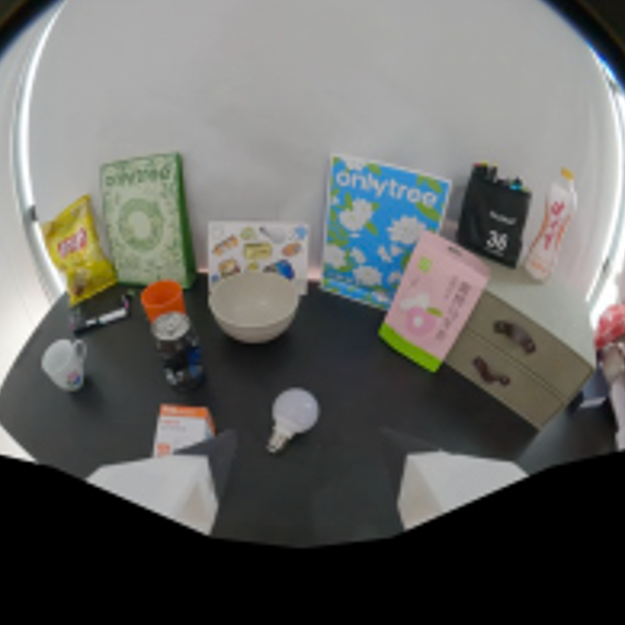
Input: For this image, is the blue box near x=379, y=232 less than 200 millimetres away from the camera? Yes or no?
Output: no
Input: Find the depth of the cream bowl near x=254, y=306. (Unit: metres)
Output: about 0.525 metres
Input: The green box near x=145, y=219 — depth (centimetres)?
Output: about 47.1 centimetres
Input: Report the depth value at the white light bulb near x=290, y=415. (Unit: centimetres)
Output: about 31.9 centimetres
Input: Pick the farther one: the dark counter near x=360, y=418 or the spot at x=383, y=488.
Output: the dark counter near x=360, y=418
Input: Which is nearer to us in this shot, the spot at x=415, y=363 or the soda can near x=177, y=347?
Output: the soda can near x=177, y=347
